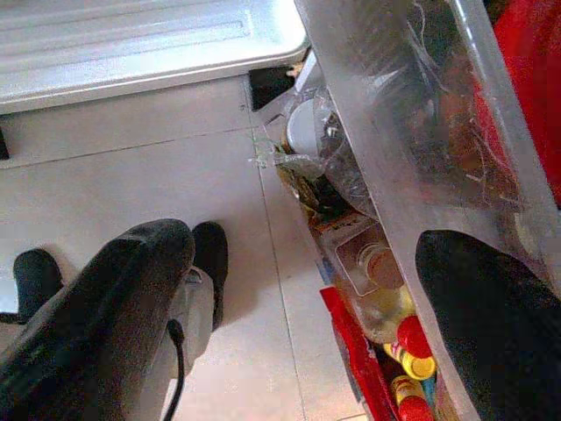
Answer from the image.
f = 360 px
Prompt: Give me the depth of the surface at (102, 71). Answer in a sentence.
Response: From where the picture was taken, the surface at (102, 71) is about 52.1 centimeters away.

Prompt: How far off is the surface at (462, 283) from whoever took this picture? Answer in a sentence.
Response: In this image, the depth of the surface at (462, 283) is roughly 7.9 centimeters.

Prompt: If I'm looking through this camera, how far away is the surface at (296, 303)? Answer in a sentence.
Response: The camera sees the surface at (296, 303) at a depth of 66.9 centimeters.

